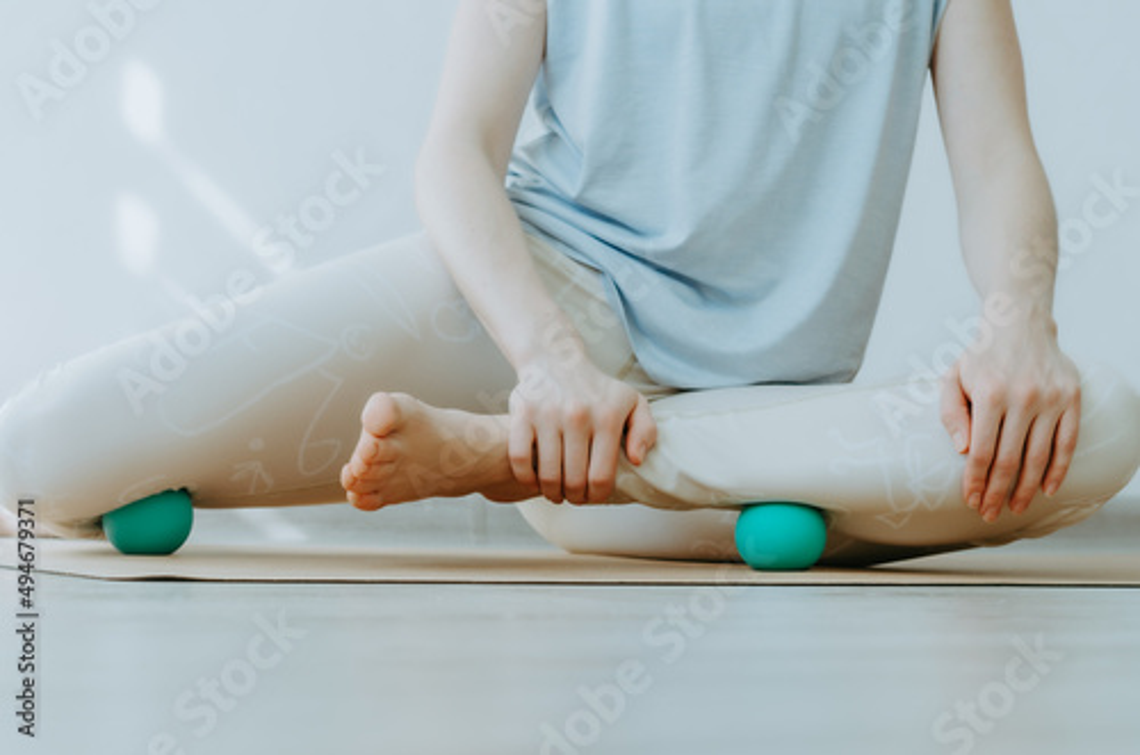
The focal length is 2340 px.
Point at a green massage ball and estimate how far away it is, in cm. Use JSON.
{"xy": [151, 525], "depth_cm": 167.4}
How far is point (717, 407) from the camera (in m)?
1.587
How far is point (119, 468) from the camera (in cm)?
162.3
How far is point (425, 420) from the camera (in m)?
1.451
